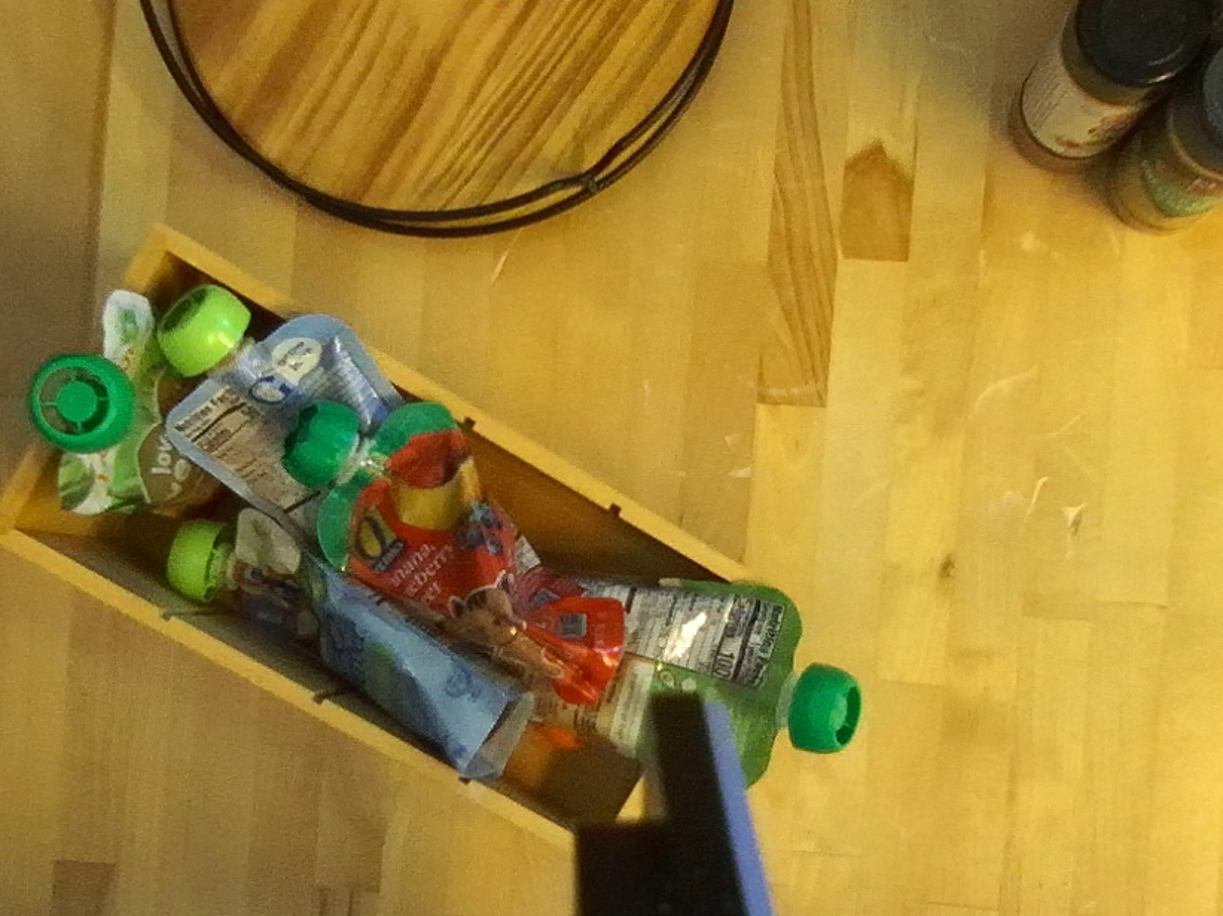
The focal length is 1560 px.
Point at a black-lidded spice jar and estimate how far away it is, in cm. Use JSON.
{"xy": [1140, 21], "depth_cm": 52.1}
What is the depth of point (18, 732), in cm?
67.4
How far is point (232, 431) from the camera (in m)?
0.556
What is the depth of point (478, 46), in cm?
62.7
